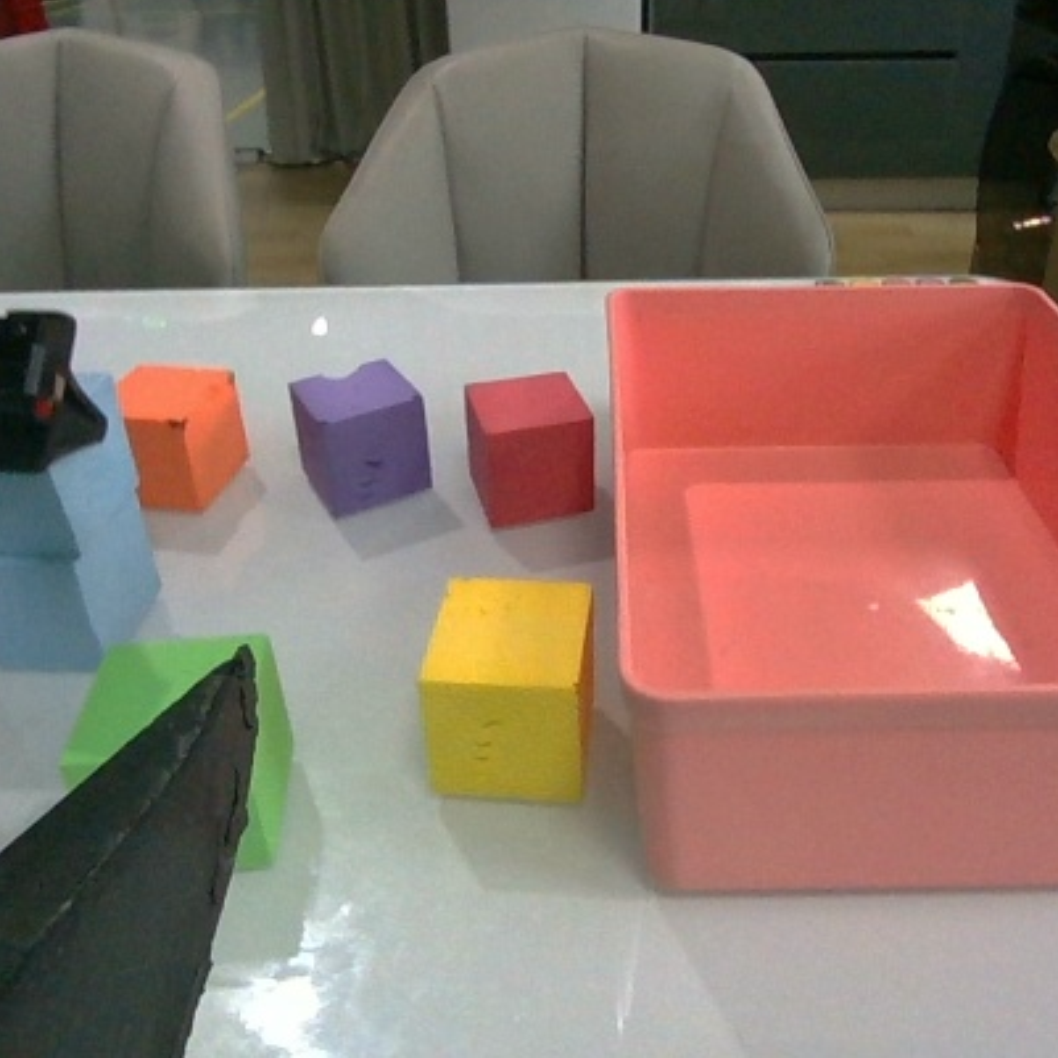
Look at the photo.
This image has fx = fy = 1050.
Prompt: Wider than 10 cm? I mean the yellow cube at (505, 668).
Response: No

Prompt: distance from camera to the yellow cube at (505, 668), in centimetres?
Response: 39.0 cm

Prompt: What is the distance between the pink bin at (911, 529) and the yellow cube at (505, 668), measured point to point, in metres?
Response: 0.278 m

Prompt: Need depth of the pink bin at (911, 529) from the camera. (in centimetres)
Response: 56.8 cm

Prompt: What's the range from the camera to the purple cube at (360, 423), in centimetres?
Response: 56.9 cm

